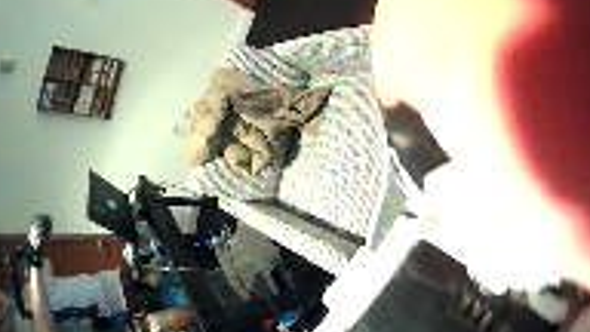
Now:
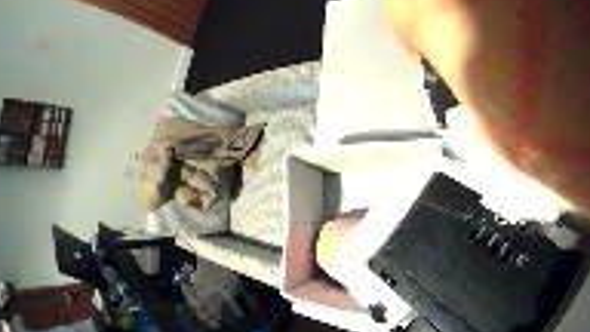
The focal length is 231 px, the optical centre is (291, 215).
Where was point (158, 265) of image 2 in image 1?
[195, 226]
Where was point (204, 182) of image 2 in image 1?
[258, 142]
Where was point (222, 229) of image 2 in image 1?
[270, 195]
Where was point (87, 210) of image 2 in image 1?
[131, 162]
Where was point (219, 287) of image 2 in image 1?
[257, 257]
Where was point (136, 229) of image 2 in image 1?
[179, 184]
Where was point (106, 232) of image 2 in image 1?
[146, 185]
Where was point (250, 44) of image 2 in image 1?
[316, 9]
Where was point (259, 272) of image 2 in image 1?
[302, 246]
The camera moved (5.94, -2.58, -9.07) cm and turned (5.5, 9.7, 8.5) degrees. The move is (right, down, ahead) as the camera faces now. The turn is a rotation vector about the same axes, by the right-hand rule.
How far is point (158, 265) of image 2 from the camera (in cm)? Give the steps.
Match in image 1: (195, 226)
Lens distortion: too large to triangulate
Estimated depth ≈ 225.5 cm
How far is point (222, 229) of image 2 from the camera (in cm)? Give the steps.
Match in image 1: (270, 195)
Lens distortion: small
With the camera's turn undone = (270, 195) rotated by (-5.5, -9.7, -8.5) degrees = (229, 223)
Parallax in x = 229 − 222 = 7 px, too small to triangulate
Estimated depth ≈ 109.0 cm
